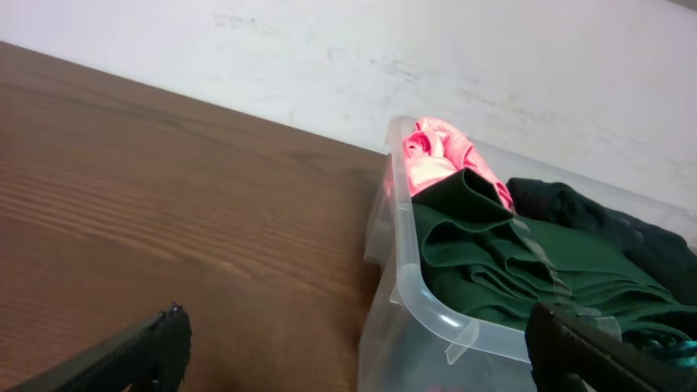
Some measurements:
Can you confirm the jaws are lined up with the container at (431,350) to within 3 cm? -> no
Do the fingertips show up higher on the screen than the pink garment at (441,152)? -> no
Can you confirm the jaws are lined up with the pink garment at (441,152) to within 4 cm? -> no
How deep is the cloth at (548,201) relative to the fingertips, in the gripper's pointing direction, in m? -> 0.215 m
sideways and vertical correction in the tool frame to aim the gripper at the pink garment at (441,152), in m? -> right by 0.089 m; down by 0.041 m
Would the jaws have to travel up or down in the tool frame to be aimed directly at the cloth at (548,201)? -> down
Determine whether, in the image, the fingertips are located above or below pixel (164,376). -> above
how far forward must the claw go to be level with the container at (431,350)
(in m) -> 0.047 m
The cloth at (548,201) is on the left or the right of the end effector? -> right
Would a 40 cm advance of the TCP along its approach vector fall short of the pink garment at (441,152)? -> no
